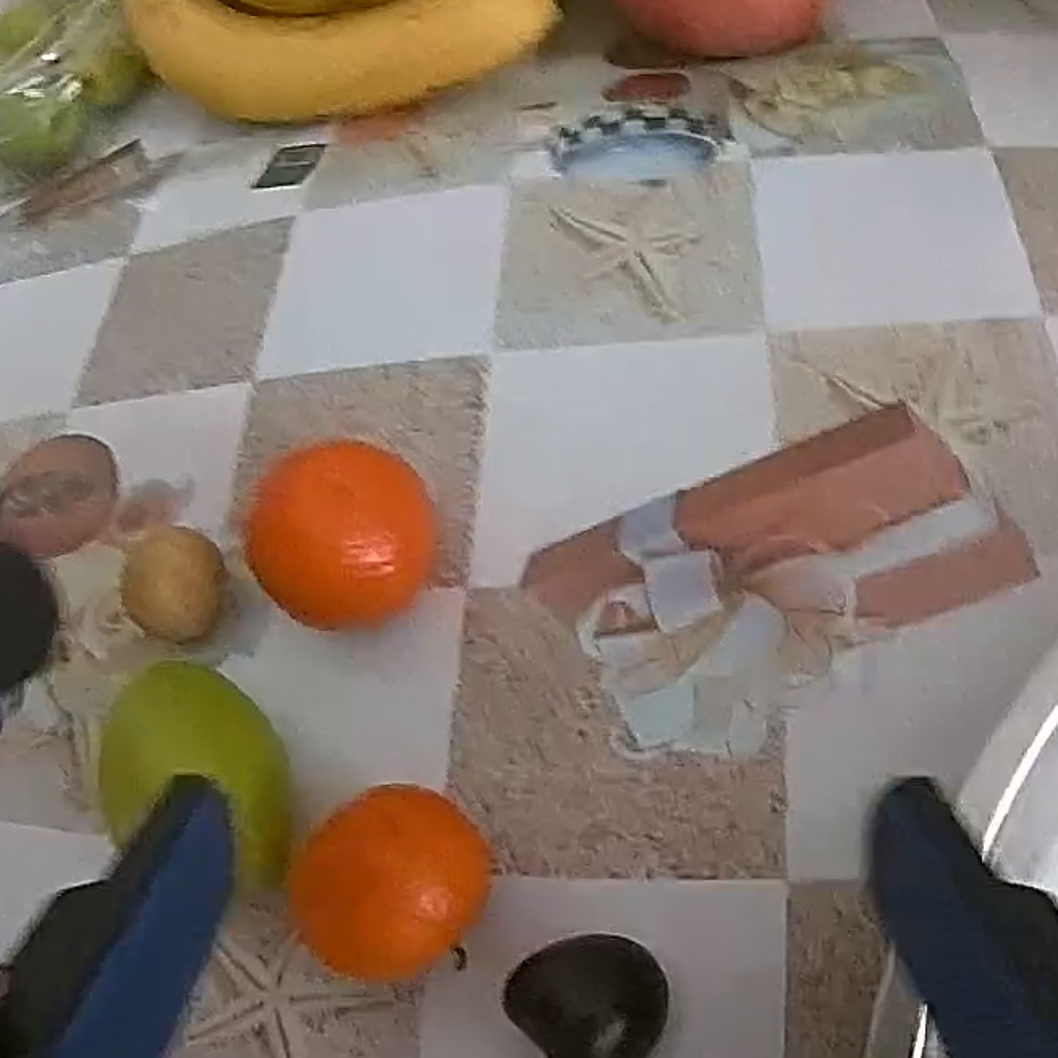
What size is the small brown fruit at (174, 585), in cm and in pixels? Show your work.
Physical size: about 2.6 cm
Opposite edges: (162, 639), (188, 527)
Size in the image = sqrt((188 - 162)^2 + (639 - 527)^2) = 115 px
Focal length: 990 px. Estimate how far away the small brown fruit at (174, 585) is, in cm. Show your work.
Depth = focal length * physical size / size in the image = 990 * 2.6 / 115 = 22.4 cm
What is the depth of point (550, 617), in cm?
20.3
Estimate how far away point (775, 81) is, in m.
0.27
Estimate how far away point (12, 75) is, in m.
0.30
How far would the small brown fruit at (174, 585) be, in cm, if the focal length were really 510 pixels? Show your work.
Depth = focal length * physical size / size in the image = 510 * 2.6 / 115 = 11.5 cm
